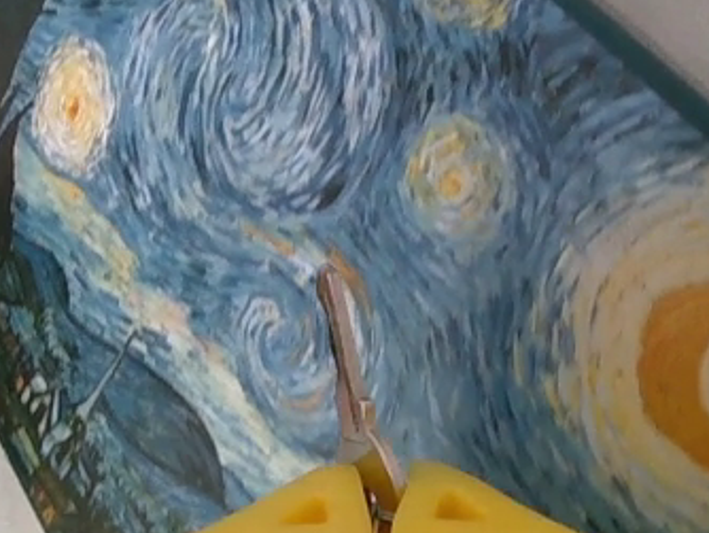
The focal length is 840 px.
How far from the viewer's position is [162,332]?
0.431ft

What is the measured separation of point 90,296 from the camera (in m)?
0.141

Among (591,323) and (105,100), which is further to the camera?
(105,100)

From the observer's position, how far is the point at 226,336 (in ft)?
0.406

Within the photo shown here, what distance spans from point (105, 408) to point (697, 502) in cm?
9.3

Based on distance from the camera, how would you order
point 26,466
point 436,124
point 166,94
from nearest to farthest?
point 436,124, point 166,94, point 26,466

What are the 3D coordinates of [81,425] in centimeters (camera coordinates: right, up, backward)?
(-4.6, -2.7, -14.4)

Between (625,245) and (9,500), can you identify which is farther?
(9,500)

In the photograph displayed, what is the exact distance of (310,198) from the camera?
0.113m

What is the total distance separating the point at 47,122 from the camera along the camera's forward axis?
5.77 inches

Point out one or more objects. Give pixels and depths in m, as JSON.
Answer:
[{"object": "key", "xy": [349, 370], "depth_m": 0.106}]

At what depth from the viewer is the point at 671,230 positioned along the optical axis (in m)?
0.087

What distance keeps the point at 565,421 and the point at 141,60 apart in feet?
0.279

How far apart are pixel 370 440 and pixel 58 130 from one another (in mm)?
85

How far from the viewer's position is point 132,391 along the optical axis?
13.6 centimetres

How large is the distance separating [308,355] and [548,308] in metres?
0.035

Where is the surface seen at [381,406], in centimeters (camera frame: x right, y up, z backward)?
(0.3, -1.8, -10.9)

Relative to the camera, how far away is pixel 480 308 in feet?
0.328
